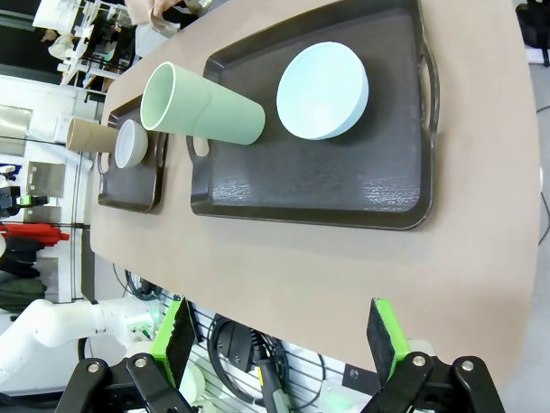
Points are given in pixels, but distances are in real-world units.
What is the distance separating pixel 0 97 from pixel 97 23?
1.670 meters

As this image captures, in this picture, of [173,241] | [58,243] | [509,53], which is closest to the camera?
[509,53]

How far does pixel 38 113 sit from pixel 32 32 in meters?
1.039

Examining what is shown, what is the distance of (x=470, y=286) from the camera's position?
27.6 cm

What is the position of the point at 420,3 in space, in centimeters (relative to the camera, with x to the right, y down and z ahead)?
(16.5, -23.1, 29.7)

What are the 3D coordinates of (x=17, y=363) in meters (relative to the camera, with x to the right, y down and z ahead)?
(-0.705, 0.426, 0.621)

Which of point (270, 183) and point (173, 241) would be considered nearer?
point (270, 183)

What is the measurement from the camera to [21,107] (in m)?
2.904

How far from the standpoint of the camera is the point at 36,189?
3.214 meters

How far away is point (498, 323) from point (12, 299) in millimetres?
4387

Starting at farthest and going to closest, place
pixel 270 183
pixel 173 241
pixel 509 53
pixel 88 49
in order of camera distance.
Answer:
pixel 88 49 > pixel 173 241 > pixel 270 183 > pixel 509 53

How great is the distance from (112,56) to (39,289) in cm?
282.0

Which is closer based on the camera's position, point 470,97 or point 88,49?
point 470,97

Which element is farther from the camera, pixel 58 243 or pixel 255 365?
pixel 58 243

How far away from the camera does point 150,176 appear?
2.308 feet

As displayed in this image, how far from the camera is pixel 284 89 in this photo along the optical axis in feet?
1.236

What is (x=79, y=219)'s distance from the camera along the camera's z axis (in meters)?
3.676

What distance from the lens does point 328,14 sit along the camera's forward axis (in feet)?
1.268

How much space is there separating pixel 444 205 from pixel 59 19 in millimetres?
3162

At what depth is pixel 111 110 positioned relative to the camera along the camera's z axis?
954 mm

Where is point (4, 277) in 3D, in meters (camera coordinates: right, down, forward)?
(-3.250, 0.837, 2.906)

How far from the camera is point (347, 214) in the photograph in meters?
0.368

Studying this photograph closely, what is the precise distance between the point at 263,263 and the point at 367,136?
0.226m
